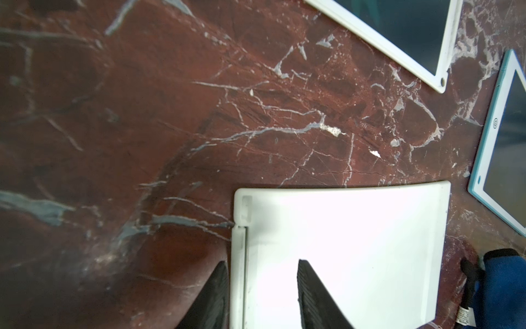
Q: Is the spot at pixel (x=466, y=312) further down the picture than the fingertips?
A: yes
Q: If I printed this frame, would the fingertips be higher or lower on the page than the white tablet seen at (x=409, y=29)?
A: lower
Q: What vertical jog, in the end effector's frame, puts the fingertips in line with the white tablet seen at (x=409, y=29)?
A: up 11.3 cm
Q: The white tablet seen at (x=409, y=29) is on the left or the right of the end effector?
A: right
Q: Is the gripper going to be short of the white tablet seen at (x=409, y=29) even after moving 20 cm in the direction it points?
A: no
